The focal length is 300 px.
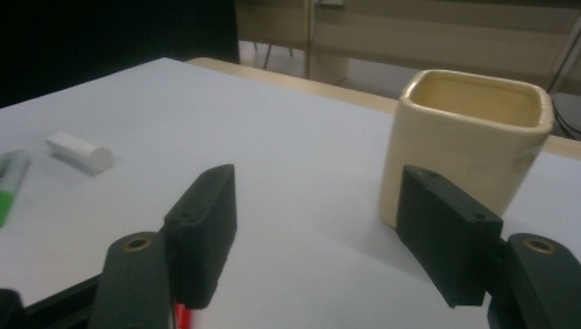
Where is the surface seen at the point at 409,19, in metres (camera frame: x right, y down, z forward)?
(0.585, -0.711, 1.457)

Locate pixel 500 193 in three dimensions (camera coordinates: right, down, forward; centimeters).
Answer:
(13.1, 1.8, 18.4)

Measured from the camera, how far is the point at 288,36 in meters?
1.850

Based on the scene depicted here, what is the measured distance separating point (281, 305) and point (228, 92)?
369 millimetres

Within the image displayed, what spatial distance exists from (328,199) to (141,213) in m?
0.171

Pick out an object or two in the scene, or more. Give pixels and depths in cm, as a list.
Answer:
- cup [473, 144]: 17.7 cm

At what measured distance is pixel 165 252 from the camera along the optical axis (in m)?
0.061

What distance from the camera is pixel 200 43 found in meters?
1.218

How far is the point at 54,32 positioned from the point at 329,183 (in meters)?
0.878

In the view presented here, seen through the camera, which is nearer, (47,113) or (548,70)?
(47,113)

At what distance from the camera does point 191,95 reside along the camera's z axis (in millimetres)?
481

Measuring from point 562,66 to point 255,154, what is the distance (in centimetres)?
150.8

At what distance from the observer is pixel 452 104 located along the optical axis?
23.9cm

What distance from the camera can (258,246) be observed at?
23.7 centimetres

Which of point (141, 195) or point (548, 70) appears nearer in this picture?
point (141, 195)

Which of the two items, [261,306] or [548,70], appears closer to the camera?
[261,306]

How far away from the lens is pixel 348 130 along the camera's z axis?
38.2 centimetres

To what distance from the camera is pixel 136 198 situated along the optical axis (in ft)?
0.935
